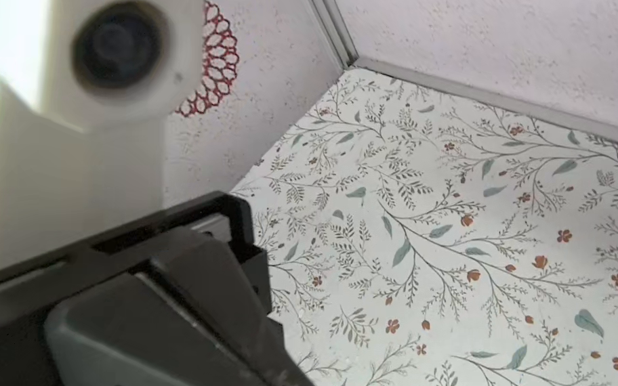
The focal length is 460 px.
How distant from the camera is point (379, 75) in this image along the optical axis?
0.795 meters

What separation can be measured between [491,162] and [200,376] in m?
0.526

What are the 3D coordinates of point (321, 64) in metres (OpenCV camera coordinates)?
(0.036, -0.223, 0.898)

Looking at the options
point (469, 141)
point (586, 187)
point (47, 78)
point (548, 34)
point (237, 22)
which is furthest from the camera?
point (237, 22)

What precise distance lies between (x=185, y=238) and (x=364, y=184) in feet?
1.698

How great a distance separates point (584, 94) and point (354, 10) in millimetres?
421

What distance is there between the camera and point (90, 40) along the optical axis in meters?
0.105

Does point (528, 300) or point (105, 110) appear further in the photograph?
point (528, 300)

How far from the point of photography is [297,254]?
63.0cm

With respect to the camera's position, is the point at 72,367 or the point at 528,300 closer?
the point at 72,367

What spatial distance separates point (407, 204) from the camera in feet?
1.931

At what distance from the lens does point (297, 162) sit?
755 millimetres

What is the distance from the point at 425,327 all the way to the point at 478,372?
7.7 cm

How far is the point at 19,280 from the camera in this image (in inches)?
5.11

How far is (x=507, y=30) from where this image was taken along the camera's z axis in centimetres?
57.2

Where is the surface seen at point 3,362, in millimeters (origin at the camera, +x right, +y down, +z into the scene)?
(-64, 36, 117)

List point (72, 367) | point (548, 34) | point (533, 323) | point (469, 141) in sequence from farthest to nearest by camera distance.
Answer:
1. point (469, 141)
2. point (548, 34)
3. point (533, 323)
4. point (72, 367)

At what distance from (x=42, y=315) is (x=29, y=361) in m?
0.010

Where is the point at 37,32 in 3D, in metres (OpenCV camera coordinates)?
(-0.044, -0.025, 0.096)

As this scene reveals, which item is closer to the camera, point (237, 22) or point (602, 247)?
point (602, 247)

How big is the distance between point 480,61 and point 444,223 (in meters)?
0.261

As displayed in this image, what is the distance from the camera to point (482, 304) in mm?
448

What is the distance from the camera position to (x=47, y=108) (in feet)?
0.338
